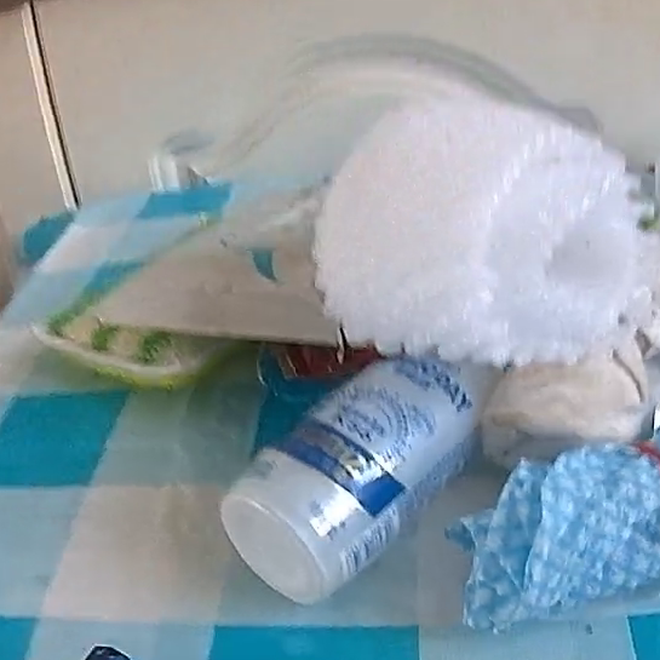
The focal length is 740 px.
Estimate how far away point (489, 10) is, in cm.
37.8
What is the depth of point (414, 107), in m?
0.186
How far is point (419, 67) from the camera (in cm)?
40.2
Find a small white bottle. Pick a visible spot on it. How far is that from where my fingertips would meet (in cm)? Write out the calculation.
Where the fingertips would meet: pixel (438, 635), depth ≈ 13.1 cm
Small white bottle: pixel (319, 505), depth ≈ 18.1 cm
Forward = object depth − fingertip depth = 18.1 − 13.1 = 5.0 cm
Right of the fingertips ≈ -2.9 cm
Down from the fingertips ≈ -1.9 cm
Straight-line distance = √(forward² + right² + down²) = √(5.0² + (-2.9)² + (-1.9)²) = 6.1 cm
